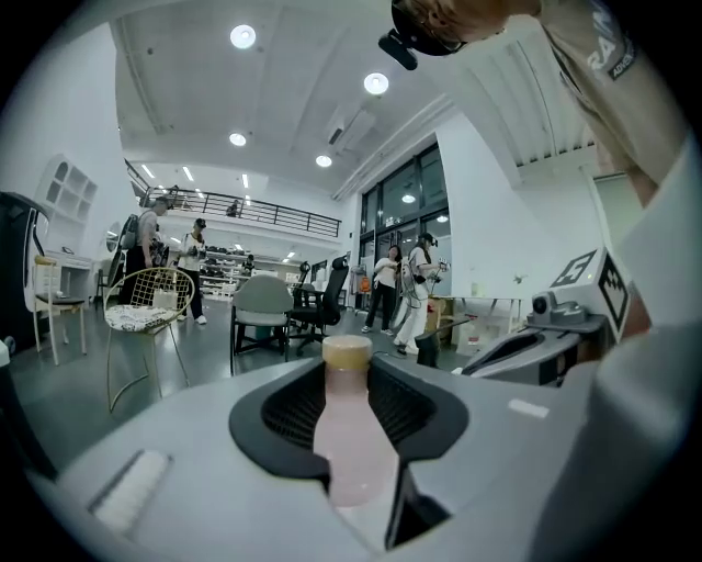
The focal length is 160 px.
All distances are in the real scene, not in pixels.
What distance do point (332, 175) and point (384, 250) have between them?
3.756 metres

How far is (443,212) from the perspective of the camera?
321.1 cm

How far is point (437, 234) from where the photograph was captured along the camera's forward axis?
3414mm

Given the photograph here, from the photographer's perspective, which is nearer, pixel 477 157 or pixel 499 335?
pixel 499 335

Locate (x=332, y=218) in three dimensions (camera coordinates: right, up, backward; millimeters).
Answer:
(-638, 2404, -6335)

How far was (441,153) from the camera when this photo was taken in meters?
2.786

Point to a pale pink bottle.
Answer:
[348,427]

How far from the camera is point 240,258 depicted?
4764 millimetres

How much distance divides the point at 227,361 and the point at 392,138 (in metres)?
5.663

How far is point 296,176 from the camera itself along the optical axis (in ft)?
18.508

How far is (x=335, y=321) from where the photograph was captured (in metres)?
1.889

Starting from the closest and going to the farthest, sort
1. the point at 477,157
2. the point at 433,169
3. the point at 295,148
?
the point at 477,157
the point at 433,169
the point at 295,148

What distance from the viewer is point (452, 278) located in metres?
2.631

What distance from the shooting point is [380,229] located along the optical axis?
4.932m

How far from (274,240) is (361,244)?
119.67 inches

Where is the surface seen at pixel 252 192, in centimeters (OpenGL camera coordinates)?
(-408.1, 369.6, -600.4)

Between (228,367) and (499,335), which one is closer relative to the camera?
(228,367)

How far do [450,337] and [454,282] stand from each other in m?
0.937
